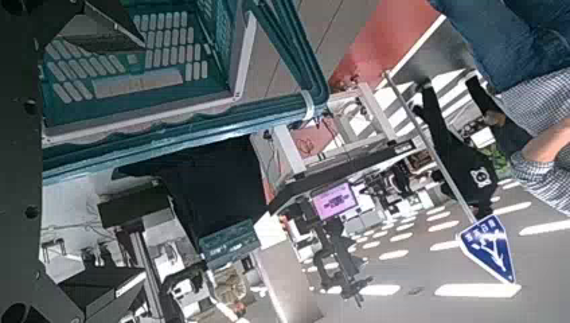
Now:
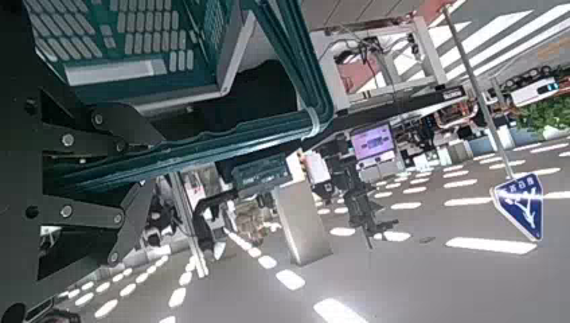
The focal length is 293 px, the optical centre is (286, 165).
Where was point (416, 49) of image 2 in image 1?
[364, 110]
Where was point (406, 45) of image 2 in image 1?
[356, 107]
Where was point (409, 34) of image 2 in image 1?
[356, 98]
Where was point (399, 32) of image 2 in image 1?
[347, 97]
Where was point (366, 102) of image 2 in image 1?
[322, 164]
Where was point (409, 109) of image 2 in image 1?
[365, 166]
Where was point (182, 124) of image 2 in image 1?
[148, 199]
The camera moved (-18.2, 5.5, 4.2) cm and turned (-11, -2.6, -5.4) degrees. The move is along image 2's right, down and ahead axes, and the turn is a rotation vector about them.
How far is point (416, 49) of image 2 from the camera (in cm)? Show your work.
In image 1: (364, 110)
Lens distortion: small
Corrected for the turn = (364, 110) rotated by (11, 2.6, 5.4) degrees = (391, 57)
Shift in x = 391 - 416 = -25 px
Pixels from centre = 391 - 286 = 105 px
Depth = (focal length * move right - pixels from centre * move ahead) / shift = (293 * (-18.2) - 105 * 4.2) / (-25) = (-5332.6 - 441) / (-25) = -5773.6 / (-25) = 230.9 cm
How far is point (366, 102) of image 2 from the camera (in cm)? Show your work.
In image 1: (322, 164)
Lens distortion: small
Corrected for the turn = (322, 164) rotated by (11, 2.6, 5.4) degrees = (339, 111)
Shift in x = 339 - 366 = -27 px
Pixels from centre = 339 - 286 = 53 px
Depth = (focal length * move right - pixels from centre * move ahead) / shift = (293 * (-18.2) - 53 * 4.2) / (-27) = (-5332.6 - 222.6) / (-27) = -5555.2 / (-27) = 205.7 cm
